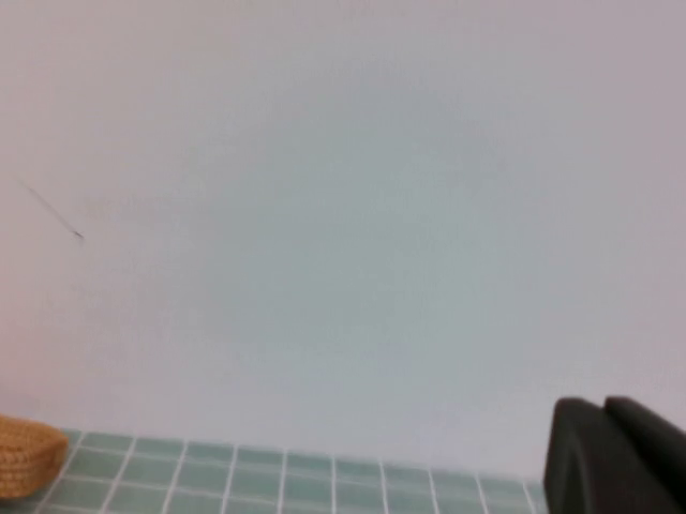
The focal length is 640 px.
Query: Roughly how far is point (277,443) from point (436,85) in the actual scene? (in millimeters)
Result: approximately 346 mm
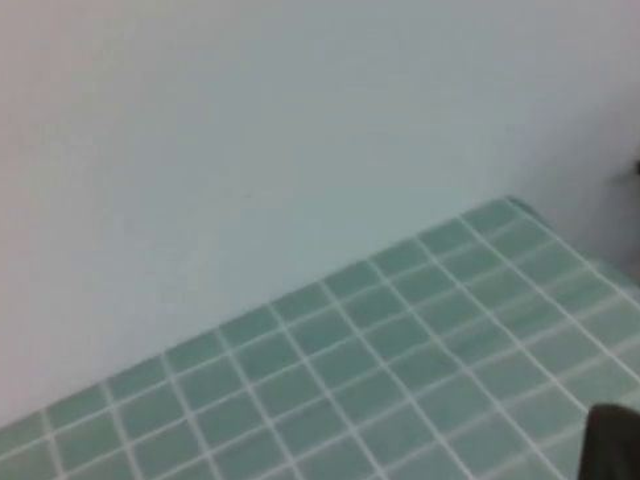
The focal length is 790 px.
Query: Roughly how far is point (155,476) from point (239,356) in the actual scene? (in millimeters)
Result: approximately 113 mm
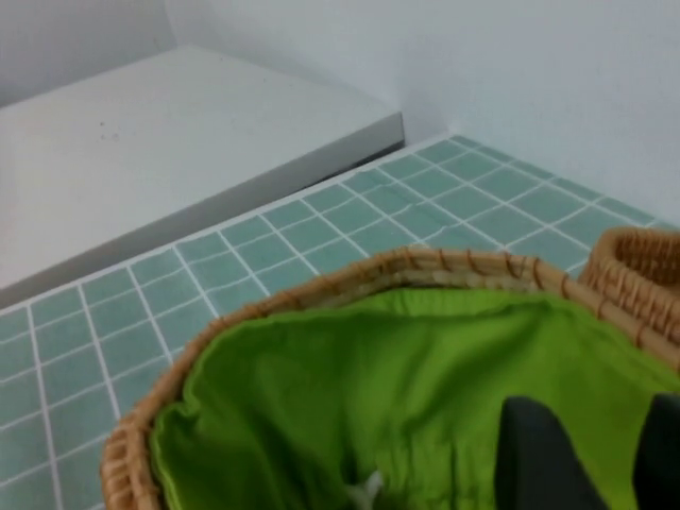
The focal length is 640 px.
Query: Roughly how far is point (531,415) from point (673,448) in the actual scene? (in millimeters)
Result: approximately 24 mm
